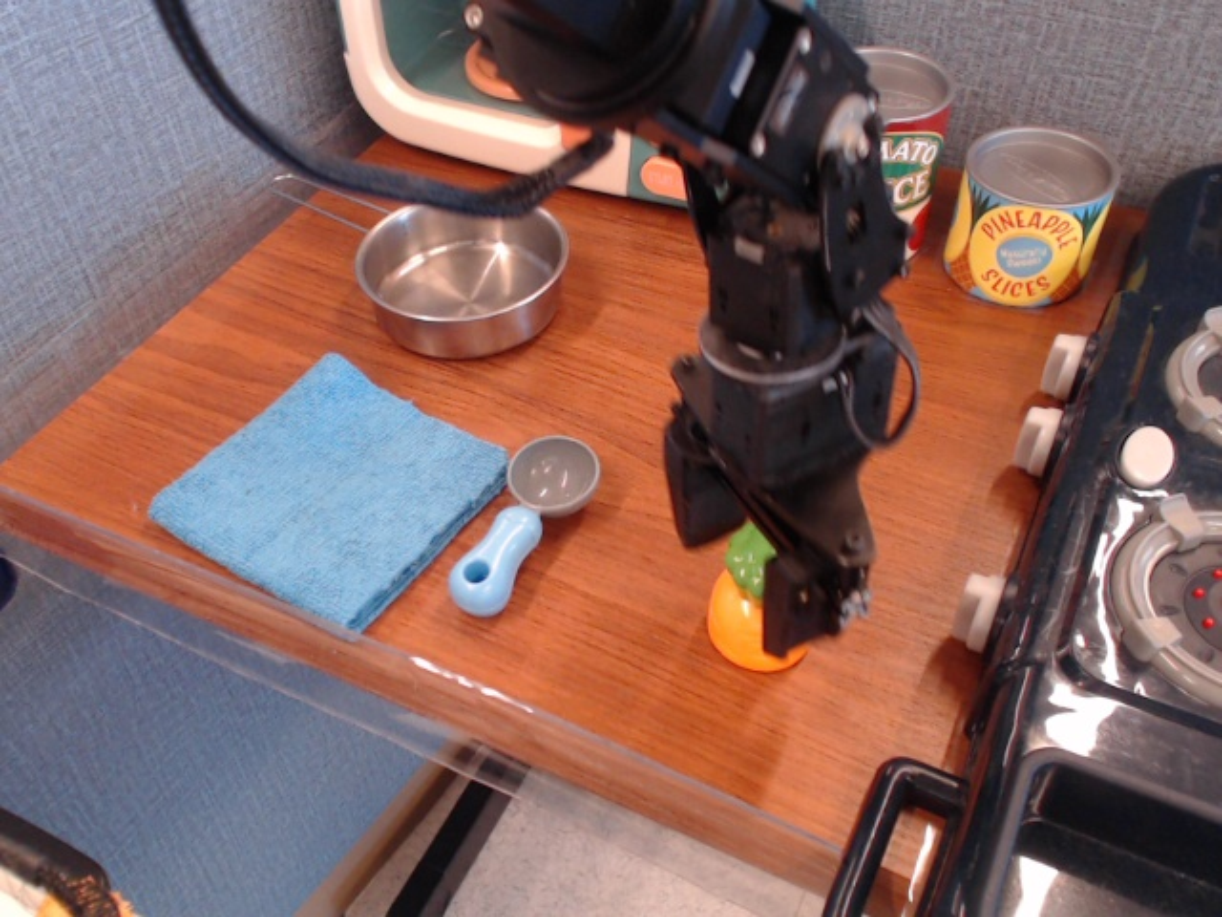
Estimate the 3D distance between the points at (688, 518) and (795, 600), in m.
0.071
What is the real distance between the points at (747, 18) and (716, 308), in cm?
9.6
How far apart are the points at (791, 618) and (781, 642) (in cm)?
1.7
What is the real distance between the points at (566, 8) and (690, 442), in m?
0.210
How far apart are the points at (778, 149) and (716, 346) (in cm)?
7.8
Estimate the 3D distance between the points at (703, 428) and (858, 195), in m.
0.121
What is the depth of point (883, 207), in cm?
28.6
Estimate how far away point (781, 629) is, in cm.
35.0
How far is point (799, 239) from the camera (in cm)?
28.9
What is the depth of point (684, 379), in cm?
37.3
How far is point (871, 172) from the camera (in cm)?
27.2
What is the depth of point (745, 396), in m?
0.320
